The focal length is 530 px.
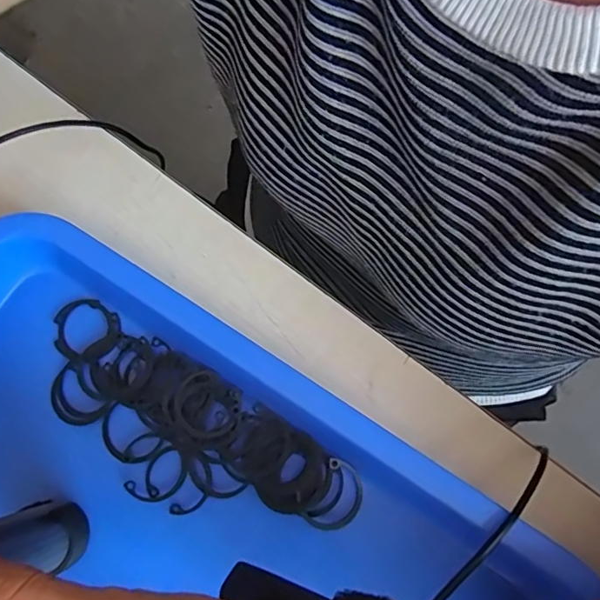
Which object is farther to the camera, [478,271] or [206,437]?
[206,437]

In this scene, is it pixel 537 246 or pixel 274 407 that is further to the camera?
pixel 274 407

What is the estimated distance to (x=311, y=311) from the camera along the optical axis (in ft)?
1.04

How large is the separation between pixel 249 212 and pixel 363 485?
28.6cm

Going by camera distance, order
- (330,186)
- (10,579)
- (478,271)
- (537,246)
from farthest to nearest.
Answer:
(330,186) → (478,271) → (537,246) → (10,579)

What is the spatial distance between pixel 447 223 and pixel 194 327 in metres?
0.15

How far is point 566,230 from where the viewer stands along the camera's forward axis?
0.627 feet

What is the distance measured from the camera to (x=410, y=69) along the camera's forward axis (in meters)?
0.19

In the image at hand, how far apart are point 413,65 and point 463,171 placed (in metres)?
0.04

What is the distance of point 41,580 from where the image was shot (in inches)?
5.60

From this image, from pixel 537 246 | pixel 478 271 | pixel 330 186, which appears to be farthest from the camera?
pixel 330 186

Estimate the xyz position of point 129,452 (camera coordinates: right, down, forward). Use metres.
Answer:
(-0.093, 0.083, 0.280)

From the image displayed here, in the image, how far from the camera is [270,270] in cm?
32.0

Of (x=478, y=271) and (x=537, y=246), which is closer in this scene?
(x=537, y=246)

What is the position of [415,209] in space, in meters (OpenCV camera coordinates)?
(0.050, -0.039, 0.238)

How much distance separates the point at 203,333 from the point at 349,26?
17.0 centimetres

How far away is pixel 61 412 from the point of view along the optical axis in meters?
0.28

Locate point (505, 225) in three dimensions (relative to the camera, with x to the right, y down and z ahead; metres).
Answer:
(0.077, -0.028, 0.210)

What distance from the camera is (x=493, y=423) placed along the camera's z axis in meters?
0.30

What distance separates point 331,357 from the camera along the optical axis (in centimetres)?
30.8

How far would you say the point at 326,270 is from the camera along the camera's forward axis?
0.41 m

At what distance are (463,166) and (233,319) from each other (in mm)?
158

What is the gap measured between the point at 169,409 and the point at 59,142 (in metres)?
0.19
